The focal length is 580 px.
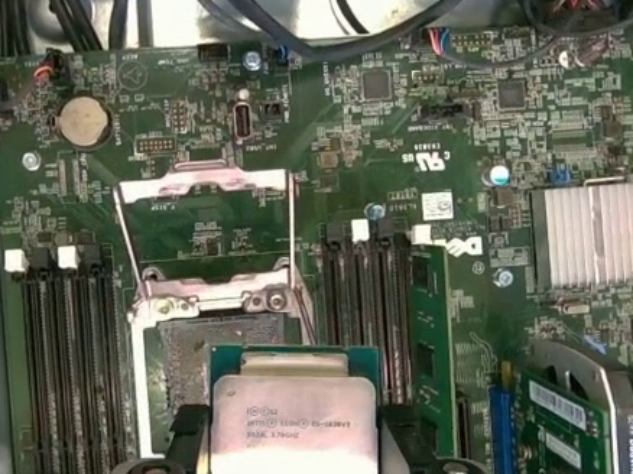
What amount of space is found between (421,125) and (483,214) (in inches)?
1.83

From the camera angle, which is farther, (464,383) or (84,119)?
(464,383)

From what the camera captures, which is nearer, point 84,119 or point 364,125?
point 84,119

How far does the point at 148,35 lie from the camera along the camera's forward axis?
24.3 cm

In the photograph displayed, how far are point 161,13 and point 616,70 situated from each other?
201 millimetres

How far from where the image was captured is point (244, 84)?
0.774 feet

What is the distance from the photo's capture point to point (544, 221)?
9.68 inches

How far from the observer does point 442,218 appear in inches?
9.81

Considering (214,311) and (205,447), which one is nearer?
(205,447)

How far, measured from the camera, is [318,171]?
0.242m

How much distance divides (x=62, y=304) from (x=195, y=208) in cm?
6.7

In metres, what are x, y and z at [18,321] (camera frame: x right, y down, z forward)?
(-0.123, 0.035, 0.227)

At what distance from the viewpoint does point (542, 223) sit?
0.810 feet

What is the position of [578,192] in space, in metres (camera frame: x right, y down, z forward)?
(0.108, -0.019, 0.247)

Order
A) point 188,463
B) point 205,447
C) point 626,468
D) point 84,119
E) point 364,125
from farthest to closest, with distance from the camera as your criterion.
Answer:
point 364,125 → point 84,119 → point 626,468 → point 205,447 → point 188,463

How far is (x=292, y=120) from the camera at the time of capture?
24.0 centimetres

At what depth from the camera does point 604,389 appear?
0.189 meters

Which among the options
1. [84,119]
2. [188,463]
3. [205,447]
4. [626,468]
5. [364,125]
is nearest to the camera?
[188,463]

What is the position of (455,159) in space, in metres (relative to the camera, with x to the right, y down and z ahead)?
(0.059, -0.033, 0.249)

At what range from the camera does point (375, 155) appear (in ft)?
0.802

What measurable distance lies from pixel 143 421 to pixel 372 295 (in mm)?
108

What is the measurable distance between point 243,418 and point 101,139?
13.4cm

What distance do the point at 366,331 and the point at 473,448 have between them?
0.069 meters
